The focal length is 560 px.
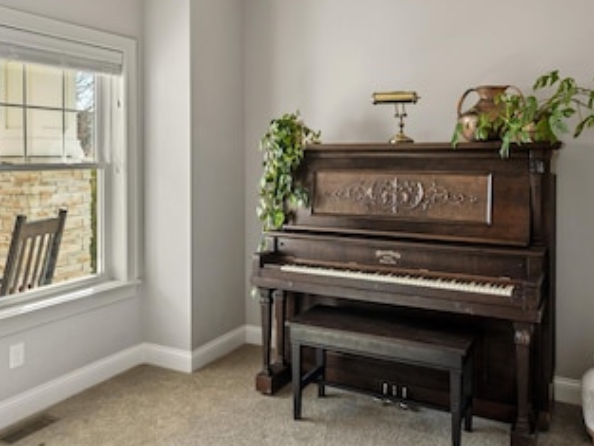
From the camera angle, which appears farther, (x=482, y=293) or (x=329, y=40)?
(x=329, y=40)

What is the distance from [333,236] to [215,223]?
965 millimetres

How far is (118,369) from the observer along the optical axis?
3.59 metres

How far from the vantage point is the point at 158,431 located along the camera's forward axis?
2.87 m

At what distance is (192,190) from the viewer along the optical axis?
3.50 meters

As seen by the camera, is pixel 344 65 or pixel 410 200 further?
pixel 344 65

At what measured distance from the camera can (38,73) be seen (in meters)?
3.05

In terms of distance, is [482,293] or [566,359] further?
[566,359]

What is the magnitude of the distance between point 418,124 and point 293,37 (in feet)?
3.52

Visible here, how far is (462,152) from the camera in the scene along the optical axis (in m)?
2.79

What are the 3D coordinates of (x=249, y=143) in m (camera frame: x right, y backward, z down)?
(-0.33, -3.98, -0.58)

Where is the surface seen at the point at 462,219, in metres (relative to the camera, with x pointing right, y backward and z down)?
(0.83, -2.82, -0.03)

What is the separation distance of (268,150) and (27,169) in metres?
1.31

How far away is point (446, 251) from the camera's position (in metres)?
2.75

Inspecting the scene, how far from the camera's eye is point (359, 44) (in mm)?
3491

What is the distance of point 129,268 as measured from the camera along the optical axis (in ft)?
11.9

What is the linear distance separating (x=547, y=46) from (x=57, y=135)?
279cm

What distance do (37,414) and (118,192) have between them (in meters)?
1.31

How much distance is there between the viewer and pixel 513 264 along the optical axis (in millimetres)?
2615

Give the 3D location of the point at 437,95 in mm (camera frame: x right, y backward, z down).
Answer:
(844, -3290, -769)

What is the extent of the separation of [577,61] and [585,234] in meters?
0.92
